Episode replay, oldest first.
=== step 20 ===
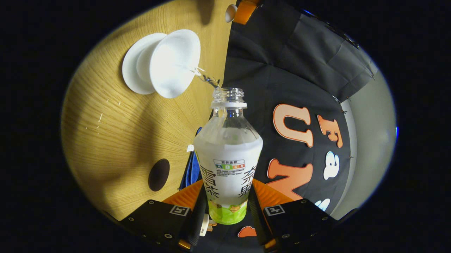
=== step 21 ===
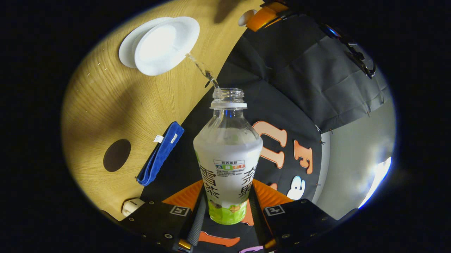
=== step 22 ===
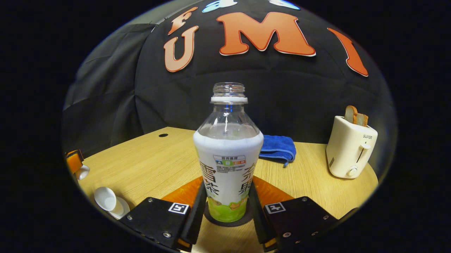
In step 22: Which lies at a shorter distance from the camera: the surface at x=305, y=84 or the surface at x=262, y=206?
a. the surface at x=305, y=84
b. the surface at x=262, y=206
b.
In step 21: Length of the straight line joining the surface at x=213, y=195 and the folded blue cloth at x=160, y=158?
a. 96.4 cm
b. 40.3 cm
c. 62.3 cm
b.
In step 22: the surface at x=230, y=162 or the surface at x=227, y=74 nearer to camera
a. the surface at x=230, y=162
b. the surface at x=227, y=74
a.
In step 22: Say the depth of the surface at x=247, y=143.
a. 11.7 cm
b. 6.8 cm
b.
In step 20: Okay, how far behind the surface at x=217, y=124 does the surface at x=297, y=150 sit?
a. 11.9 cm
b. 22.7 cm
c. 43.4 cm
c.
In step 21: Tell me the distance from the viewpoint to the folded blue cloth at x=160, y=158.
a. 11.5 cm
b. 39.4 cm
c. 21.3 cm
b.
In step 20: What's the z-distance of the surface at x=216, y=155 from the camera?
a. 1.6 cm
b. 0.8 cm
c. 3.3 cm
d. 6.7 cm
d.
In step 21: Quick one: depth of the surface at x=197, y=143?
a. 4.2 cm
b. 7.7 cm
b.
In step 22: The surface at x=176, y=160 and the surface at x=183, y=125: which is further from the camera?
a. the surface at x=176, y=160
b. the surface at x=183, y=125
b.
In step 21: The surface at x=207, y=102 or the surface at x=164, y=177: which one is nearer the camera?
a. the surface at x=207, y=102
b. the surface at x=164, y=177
b.
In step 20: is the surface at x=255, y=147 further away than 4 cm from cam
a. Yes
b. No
a.
